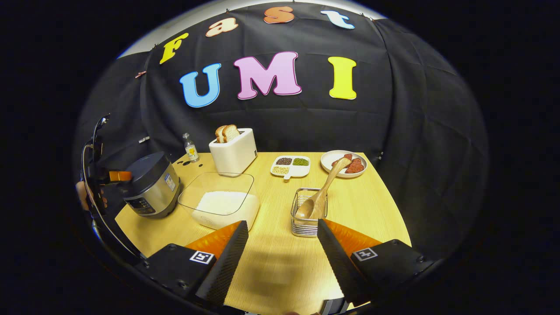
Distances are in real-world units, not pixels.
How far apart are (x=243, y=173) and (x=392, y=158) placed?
0.920 m

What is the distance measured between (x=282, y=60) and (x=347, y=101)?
0.444m

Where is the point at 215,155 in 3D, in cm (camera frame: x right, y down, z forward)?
(-26.6, -2.9, 52.9)

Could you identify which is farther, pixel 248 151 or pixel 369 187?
pixel 248 151

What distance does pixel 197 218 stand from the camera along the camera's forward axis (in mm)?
299

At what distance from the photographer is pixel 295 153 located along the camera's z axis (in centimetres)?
73.0

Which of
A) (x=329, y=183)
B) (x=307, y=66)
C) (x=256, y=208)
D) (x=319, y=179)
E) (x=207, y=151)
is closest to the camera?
(x=329, y=183)

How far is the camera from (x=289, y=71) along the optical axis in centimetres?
60.4

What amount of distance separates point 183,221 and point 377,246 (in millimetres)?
511

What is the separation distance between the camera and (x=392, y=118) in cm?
65.5

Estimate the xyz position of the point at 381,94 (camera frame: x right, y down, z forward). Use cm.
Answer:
(62.9, -47.5, 61.0)

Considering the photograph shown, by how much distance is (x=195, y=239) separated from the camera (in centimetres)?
28.8

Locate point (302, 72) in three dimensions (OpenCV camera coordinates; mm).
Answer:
(119, -537, 601)

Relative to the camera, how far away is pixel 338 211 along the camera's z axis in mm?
358

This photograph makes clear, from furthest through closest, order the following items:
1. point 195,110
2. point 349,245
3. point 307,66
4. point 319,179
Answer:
point 195,110
point 307,66
point 319,179
point 349,245

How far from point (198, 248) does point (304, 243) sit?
28.1 centimetres

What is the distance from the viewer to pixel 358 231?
283 mm

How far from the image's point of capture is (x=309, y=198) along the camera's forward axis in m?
0.308

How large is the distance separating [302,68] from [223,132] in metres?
0.558

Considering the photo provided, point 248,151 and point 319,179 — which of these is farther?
point 248,151

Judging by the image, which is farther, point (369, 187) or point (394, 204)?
point (369, 187)

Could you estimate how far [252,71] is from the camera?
601mm

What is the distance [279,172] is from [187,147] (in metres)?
0.545
